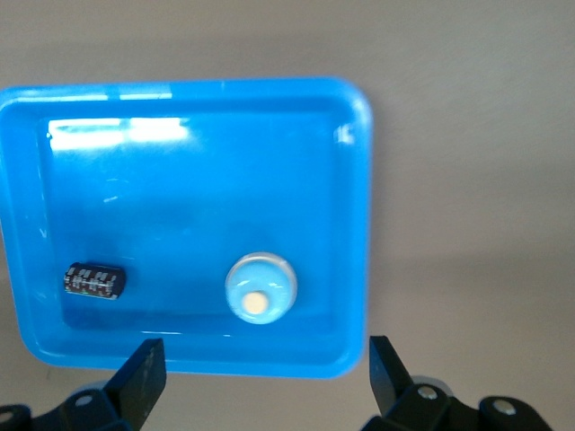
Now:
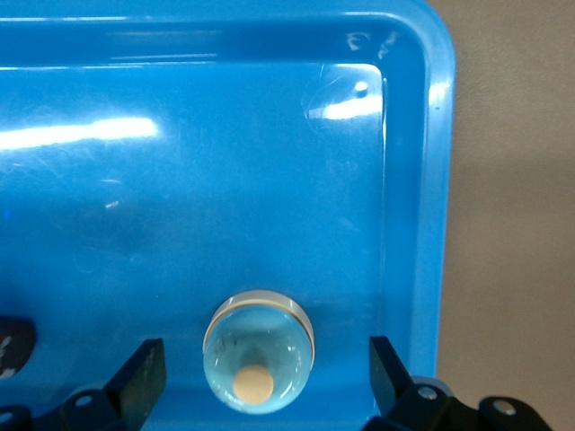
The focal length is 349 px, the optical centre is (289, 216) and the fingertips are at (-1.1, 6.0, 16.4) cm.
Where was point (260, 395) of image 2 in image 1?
[259, 309]
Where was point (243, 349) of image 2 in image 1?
[250, 283]
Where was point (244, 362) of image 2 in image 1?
[251, 290]
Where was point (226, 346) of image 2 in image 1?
[240, 281]
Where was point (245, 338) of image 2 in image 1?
[252, 277]
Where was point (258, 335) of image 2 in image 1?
[260, 276]
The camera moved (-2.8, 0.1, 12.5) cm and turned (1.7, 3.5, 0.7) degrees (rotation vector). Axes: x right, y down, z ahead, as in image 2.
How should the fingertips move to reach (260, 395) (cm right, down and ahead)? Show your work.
In image 1: (259, 309)
Lens distortion: small
Without the rotation = (259, 309) rotated by (-1.7, -3.5, -0.7) degrees = (238, 321)
Parallax in y = 321 - 395 = -74 px
Pixels from centre = 321 - 216 = 105 px
Depth = (focal length * move down - pixels from centre * move ahead) / parallax = (349 * 0.1 - 105 * 12.5) / (-74) = (34.9 - 1312.5) / (-74) = -1277.6 / (-74) = 17.3 cm
Right of the camera = (x - centre x) * depth / focal length = (260 - 289) * 17.3 / 349 = -1.4 cm
Down from the camera = (y - centre y) * depth / focal length = (395 - 216) * 17.3 / 349 = 8.9 cm
From the fingertips = (right, down, depth) - fingertips = (-1.4, 8.9, 17.3) - (-1.1, 6.0, 16.4) = (-0.3, 2.9, 0.9) cm
Is that point where the fingertips would close? no
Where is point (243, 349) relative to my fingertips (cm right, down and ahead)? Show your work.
In image 1: (250, 283)
Lens distortion: small
Without the rotation = (250, 283) rotated by (-1.7, -3.5, -0.7) degrees = (229, 295)
Parallax in y = 295 - 349 = -54 px
Pixels from centre = 295 - 216 = 79 px
Depth = (focal length * move down - pixels from centre * move ahead) / parallax = (349 * 0.1 - 79 * 12.5) / (-54) = (34.9 - 987.5) / (-54) = -952.6 / (-54) = 17.6 cm
Right of the camera = (x - centre x) * depth / focal length = (243 - 289) * 17.6 / 349 = -2.3 cm
Down from the camera = (y - centre y) * depth / focal length = (349 - 216) * 17.6 / 349 = 6.7 cm
From the fingertips = (right, down, depth) - fingertips = (-2.3, 6.7, 17.6) - (-1.1, 6.0, 16.4) = (-1.2, 0.7, 1.2) cm
Is that point where the fingertips would close? maybe
